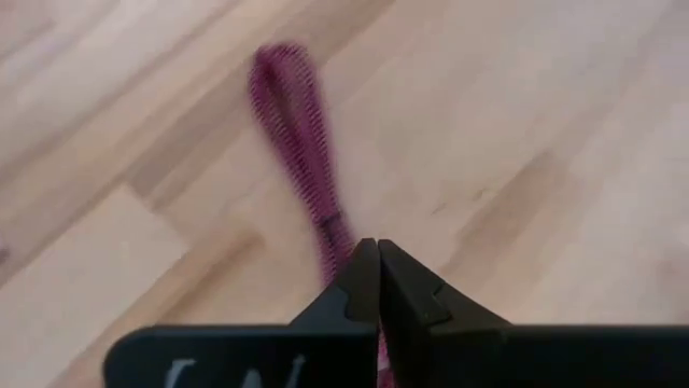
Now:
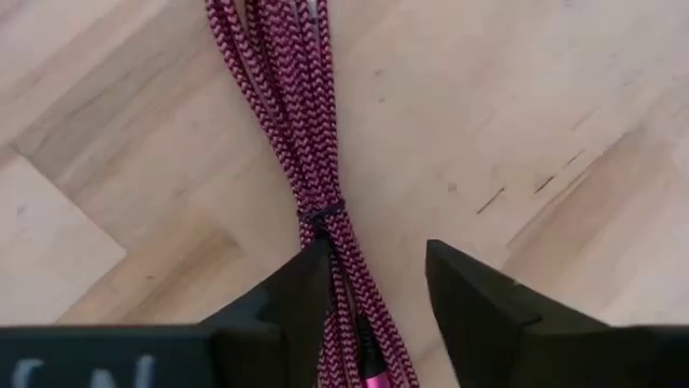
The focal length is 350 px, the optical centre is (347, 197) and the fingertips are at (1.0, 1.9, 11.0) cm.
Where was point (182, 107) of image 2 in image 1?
[228, 149]
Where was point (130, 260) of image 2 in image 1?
[191, 253]
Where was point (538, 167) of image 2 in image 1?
[475, 180]
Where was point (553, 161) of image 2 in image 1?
[485, 177]
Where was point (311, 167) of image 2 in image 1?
[318, 188]
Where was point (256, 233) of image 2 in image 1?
[278, 235]
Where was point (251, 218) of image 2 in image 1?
[275, 225]
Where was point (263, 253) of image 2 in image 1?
[283, 250]
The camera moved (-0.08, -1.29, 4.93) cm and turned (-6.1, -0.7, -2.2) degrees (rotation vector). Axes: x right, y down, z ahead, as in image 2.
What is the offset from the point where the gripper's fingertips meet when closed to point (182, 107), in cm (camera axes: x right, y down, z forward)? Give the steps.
In image 1: (228, 149)
Lens distortion: small
Without the rotation = (228, 149) rotated by (6.1, 0.7, 2.2) degrees = (233, 106)
Disparity in x = 233 - 182 = 51 px
Pixels from centre = 233 - 347 = -114 px
Depth = (focal length * move right - pixels from centre * move ahead) / disparity = (350 * (-0.08) - (-114) * 4.93) / 51 = (-28 - (-562.02)) / 51 = 534.02 / 51 = 10.5 cm
Right of the camera = (x - centre x) * depth / focal length = (182 - 347) * 10.5 / 350 = -5.0 cm
Down from the camera = (y - centre y) * depth / focal length = (107 - 197) * 10.5 / 350 = -2.7 cm
Offset = (right, down, depth) - fingertips = (-5.0, -2.7, 10.5) - (1.0, 1.9, 11.0) = (-6.0, -4.6, -0.5) cm
If I closed now, would that point be between the fingertips? no
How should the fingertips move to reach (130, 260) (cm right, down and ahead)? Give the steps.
In image 1: (191, 253)
Lens distortion: small
Without the rotation = (191, 253) rotated by (6.1, 0.7, 2.2) degrees = (196, 209)
Disparity in x = 196 - 130 = 66 px
Pixels from centre = 196 - 347 = -151 px
Depth = (focal length * move right - pixels from centre * move ahead) / disparity = (350 * (-0.08) - (-151) * 4.93) / 66 = (-28 - (-744.43)) / 66 = 716.43 / 66 = 10.9 cm
Right of the camera = (x - centre x) * depth / focal length = (130 - 347) * 10.9 / 350 = -6.8 cm
Down from the camera = (y - centre y) * depth / focal length = (260 - 197) * 10.9 / 350 = 2.0 cm
Offset = (right, down, depth) - fingertips = (-6.8, 2.0, 10.9) - (1.0, 1.9, 11.0) = (-7.8, 0.1, -0.1) cm
If I closed now, would that point be between the fingertips? no
